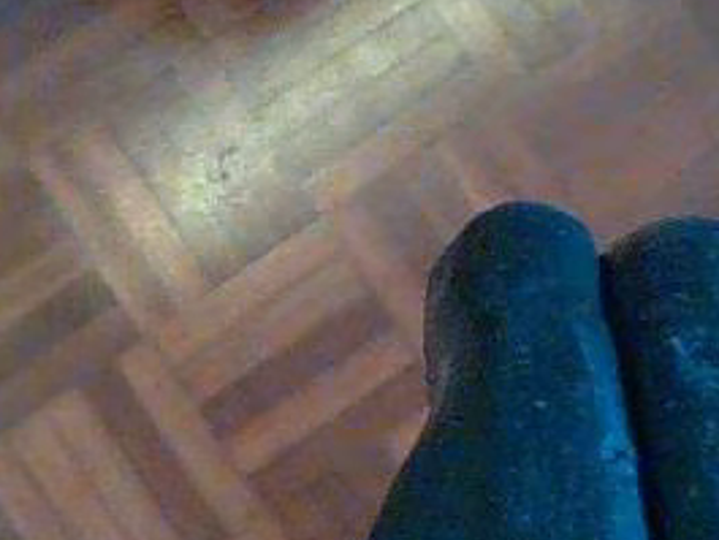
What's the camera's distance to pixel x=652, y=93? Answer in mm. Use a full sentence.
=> The depth of pixel x=652, y=93 is 636 mm.
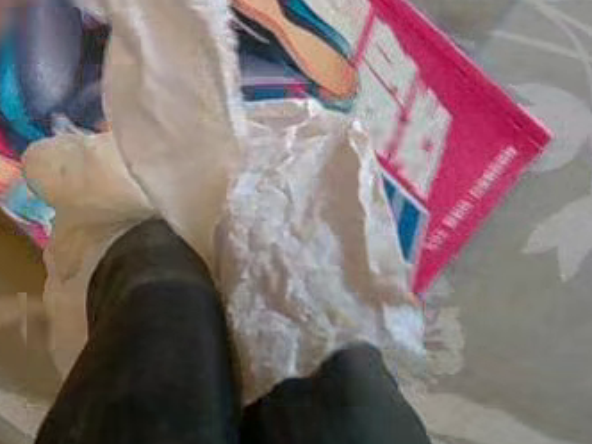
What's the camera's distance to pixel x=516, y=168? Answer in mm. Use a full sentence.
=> The depth of pixel x=516, y=168 is 256 mm.
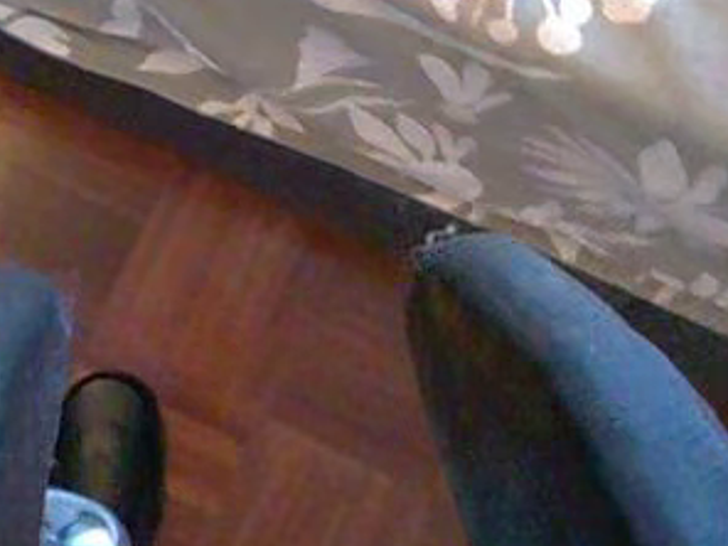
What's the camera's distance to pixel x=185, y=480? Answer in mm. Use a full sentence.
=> The depth of pixel x=185, y=480 is 666 mm.
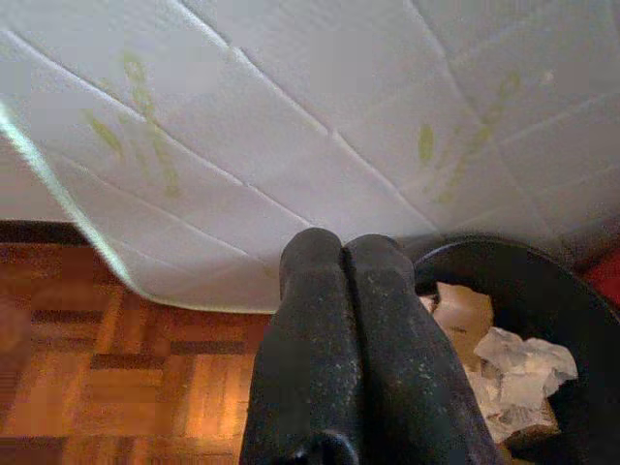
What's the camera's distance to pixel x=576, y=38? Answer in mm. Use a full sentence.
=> The depth of pixel x=576, y=38 is 270 mm.
